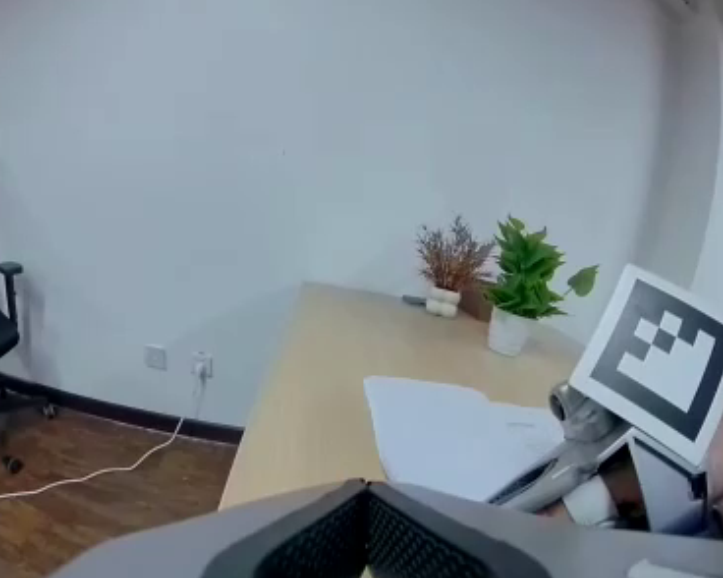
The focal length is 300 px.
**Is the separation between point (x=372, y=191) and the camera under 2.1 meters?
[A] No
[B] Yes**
B

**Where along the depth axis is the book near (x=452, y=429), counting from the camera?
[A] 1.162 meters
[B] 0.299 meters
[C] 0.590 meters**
B

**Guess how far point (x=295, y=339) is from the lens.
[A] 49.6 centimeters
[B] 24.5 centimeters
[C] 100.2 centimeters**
A

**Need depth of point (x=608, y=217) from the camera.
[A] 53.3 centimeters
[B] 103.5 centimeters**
B

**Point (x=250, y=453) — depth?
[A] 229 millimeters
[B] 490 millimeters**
A

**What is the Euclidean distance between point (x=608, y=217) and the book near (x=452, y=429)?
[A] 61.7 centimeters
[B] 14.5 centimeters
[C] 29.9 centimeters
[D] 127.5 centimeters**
D

